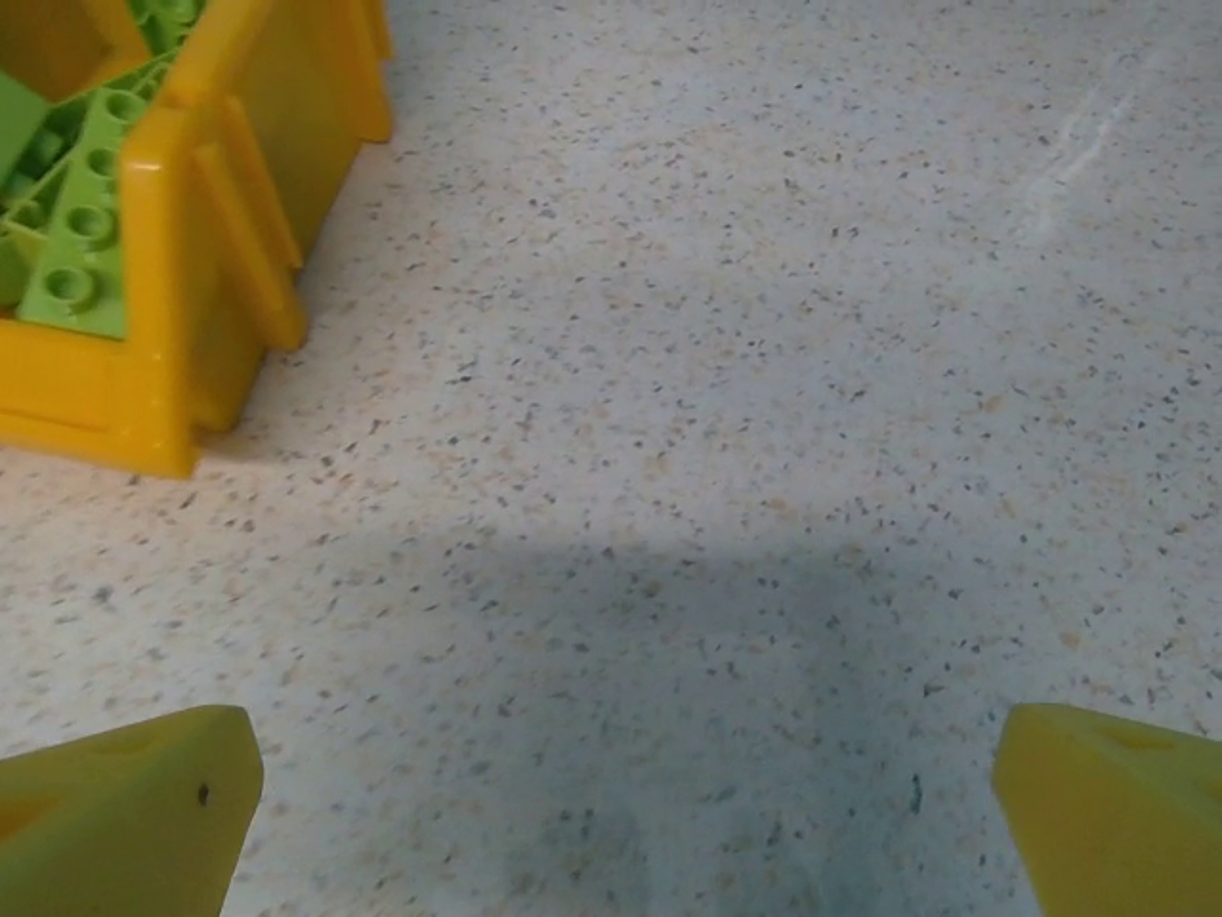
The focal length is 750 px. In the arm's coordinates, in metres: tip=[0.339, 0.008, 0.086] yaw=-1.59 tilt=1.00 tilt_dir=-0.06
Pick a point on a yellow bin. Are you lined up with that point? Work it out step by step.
Yellow bin: at (235, 161)
Going straight down, the gripper lands at: (600, 814)
Gap right in the image ≈ -0.082 m
Gap up in the image ≈ 0.120 m
Image right, in the arm's axes = (cos(yaw), sin(yaw)) = (cos(-1.59), sin(-1.59)) = (-0.019, -1.000)
Image up, in the arm's axes = (-sin(yaw), cos(yaw)) = (1.000, -0.019)
Move = gap right × image right + gap up × image up = -0.082 × (-0.019, -1.000) + 0.120 × (1.000, -0.019) = (0.122, 0.080) m
New position = tip + move = (0.339, 0.008) + (0.122, 0.080) = (0.461, 0.088) m
Length of the move = √(0.122² + 0.080²) = 0.146 m
Lined up (within 0.02 m)? 0.146 ≥ 0.02, so no
